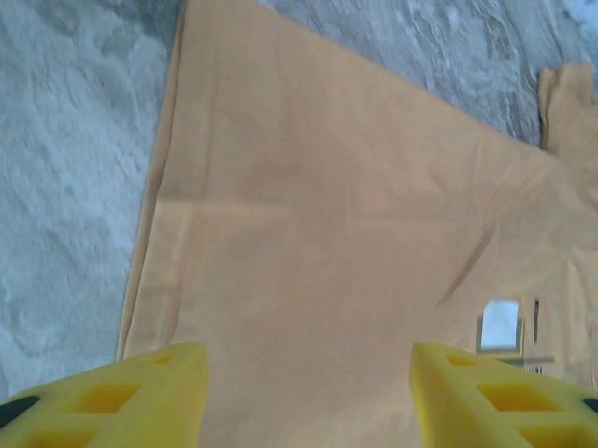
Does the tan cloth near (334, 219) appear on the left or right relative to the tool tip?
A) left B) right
B
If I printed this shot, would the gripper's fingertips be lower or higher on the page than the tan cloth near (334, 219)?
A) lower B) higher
A
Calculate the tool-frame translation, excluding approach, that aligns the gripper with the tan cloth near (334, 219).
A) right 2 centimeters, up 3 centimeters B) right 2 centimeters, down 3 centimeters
B
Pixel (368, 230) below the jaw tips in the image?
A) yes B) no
B
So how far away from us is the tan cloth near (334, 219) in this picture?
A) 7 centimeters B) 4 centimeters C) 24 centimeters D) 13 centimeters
C
